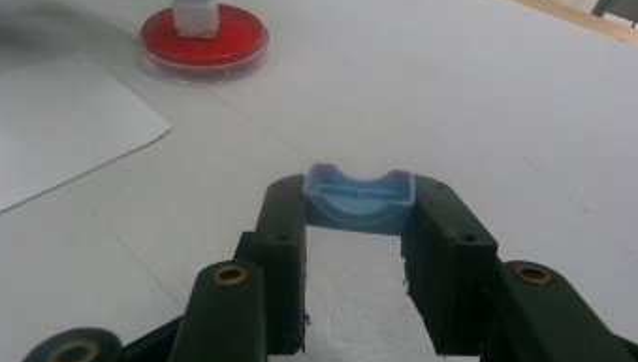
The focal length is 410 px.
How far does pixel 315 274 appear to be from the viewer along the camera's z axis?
161 millimetres

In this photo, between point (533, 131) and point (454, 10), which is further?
point (454, 10)

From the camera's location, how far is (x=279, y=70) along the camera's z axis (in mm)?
261

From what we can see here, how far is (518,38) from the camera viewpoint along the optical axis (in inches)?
12.70

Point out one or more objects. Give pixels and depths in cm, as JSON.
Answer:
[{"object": "shallow blue cap", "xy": [358, 202], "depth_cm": 8.3}]

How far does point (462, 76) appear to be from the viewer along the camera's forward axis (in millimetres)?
275

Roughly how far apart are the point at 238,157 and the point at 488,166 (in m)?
0.129

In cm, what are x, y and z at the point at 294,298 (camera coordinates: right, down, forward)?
(-0.4, 1.9, 6.5)

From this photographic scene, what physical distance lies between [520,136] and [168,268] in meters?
0.200

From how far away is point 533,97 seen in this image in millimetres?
266

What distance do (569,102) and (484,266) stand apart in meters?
0.249

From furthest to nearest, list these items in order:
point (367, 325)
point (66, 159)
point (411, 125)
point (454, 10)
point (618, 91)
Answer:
point (454, 10) → point (618, 91) → point (411, 125) → point (66, 159) → point (367, 325)

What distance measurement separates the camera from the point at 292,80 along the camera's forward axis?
10.00 inches

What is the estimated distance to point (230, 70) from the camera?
24.6 cm

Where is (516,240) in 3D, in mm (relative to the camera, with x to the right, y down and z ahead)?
(88, 26, 181)

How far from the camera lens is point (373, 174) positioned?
7.99 inches

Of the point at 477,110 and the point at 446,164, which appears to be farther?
the point at 477,110

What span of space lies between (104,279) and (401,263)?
11.5 cm
